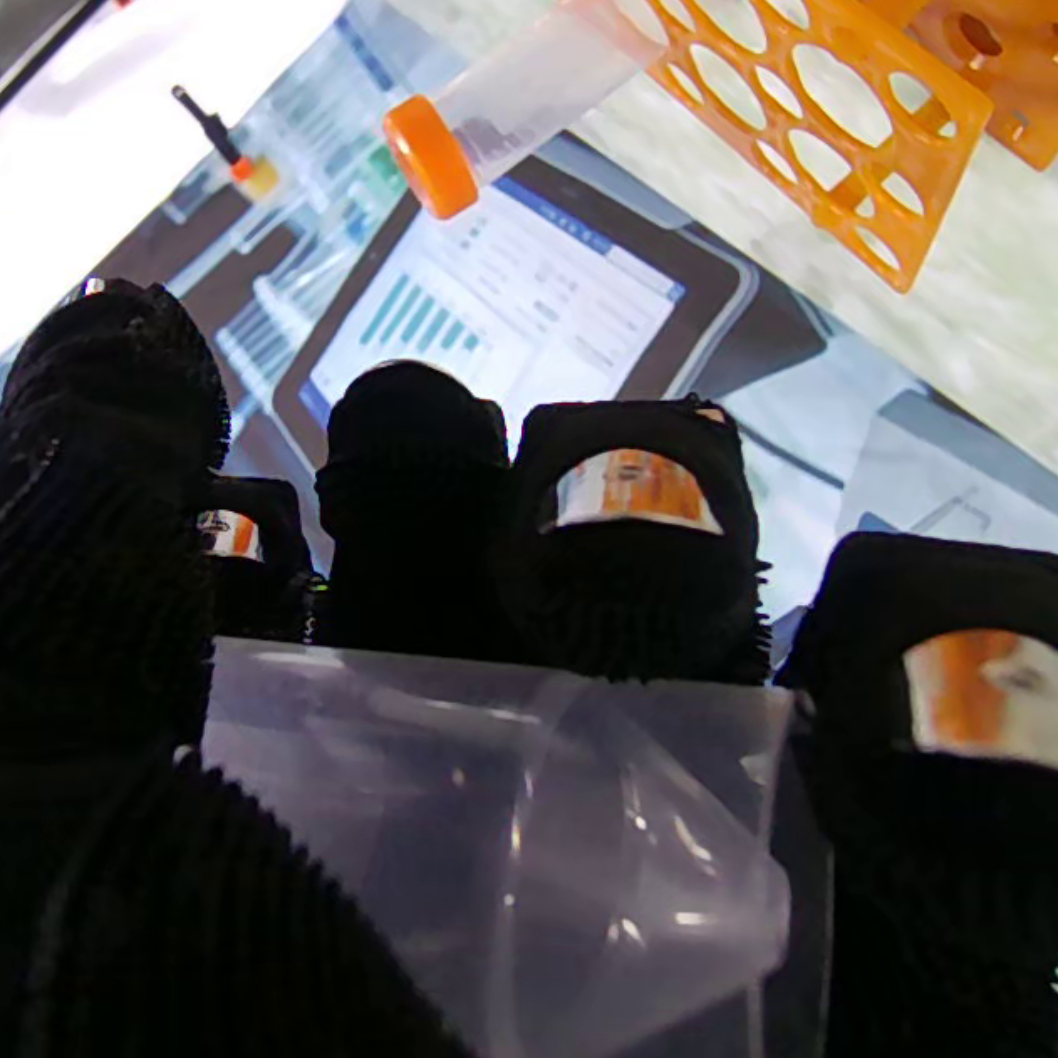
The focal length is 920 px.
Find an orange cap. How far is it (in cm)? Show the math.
Location: (418, 134)
Opposite edges: (399, 103), (460, 210)
Apparent size = √((460 - 399)² + (210 - 103)²) = 123 px
True size ≈ 3.3 cm
Depth = focal length · true size / apparent size = 920 · 3.3 / 123 = 24.7 cm
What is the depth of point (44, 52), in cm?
130.3
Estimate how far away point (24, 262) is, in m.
1.473
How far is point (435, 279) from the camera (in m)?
0.884
